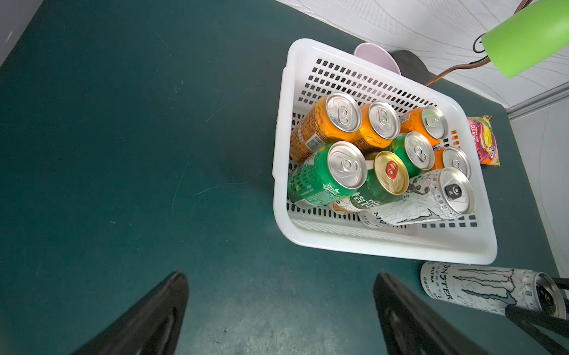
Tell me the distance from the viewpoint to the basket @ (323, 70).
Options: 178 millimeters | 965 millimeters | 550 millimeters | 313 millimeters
313 millimeters
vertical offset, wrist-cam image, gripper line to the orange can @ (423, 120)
up by 18 millimeters
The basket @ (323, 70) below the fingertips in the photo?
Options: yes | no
no
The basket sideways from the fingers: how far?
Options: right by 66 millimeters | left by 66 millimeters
right by 66 millimeters
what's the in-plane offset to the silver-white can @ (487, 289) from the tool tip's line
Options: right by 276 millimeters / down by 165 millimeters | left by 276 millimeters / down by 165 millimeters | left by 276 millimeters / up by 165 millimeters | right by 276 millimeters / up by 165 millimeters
right by 276 millimeters / down by 165 millimeters
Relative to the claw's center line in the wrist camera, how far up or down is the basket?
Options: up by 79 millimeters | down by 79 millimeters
up by 79 millimeters
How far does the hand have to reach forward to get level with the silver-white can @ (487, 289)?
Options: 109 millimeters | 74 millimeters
109 millimeters
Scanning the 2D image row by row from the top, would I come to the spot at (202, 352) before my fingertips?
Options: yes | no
no
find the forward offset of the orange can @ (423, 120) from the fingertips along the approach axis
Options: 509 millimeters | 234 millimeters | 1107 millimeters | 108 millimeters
234 millimeters
